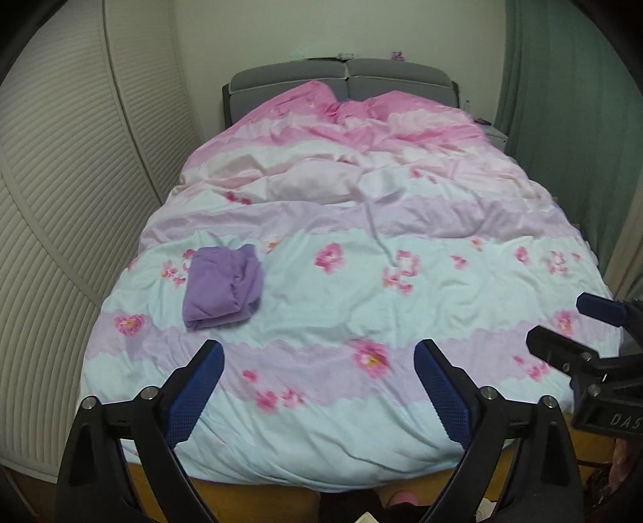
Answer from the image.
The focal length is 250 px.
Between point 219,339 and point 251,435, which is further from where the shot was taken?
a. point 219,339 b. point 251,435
a. point 219,339
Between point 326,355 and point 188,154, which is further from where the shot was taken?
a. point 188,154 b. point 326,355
a. point 188,154
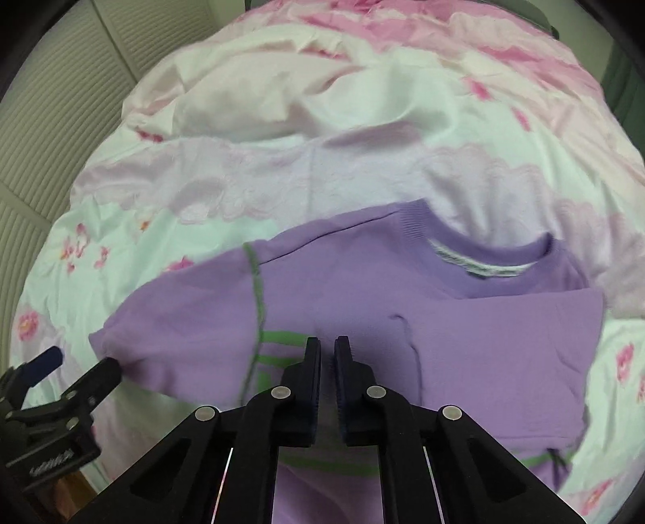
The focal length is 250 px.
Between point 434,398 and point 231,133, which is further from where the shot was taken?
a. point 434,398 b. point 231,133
b. point 231,133
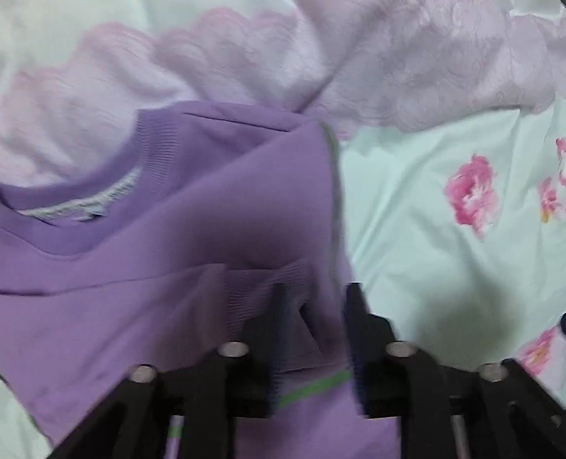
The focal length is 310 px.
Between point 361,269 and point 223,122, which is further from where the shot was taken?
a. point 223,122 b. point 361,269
b. point 361,269
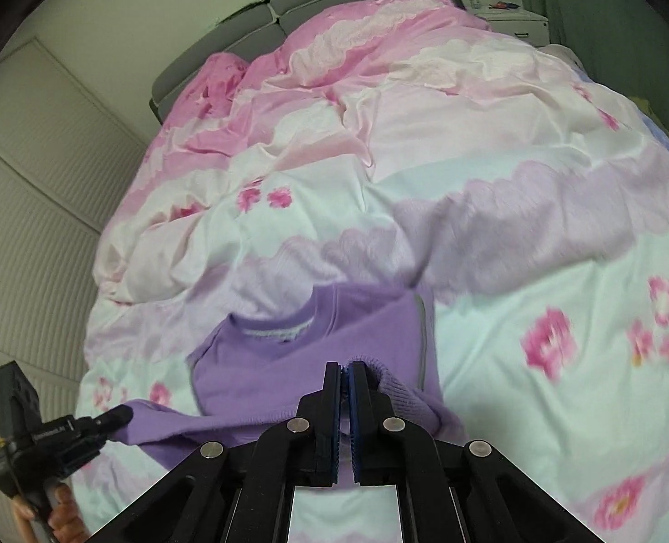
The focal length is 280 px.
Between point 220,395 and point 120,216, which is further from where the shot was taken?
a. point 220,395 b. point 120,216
b. point 120,216
